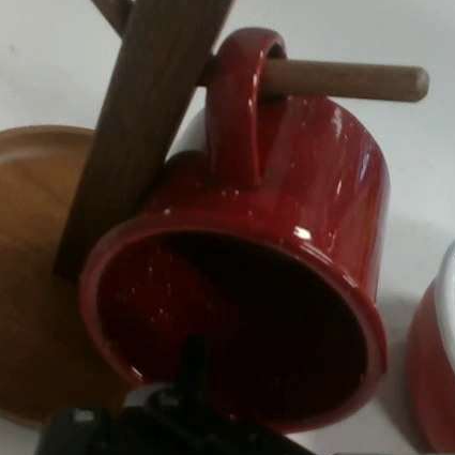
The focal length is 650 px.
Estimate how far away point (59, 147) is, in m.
0.320
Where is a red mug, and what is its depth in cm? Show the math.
Position in the image: (324, 194)
Endpoints: (158, 179), (381, 319)
Apparent size = √((381 - 158)² + (319 - 179)²) = 263 px
Real size ≈ 8.4 cm
Depth = focal length × real size / apparent size = 650 × 8.4 / 263 = 20.8 cm
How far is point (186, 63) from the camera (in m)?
0.184
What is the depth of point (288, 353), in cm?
24.8
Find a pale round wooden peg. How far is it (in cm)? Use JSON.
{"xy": [357, 81], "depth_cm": 17.9}
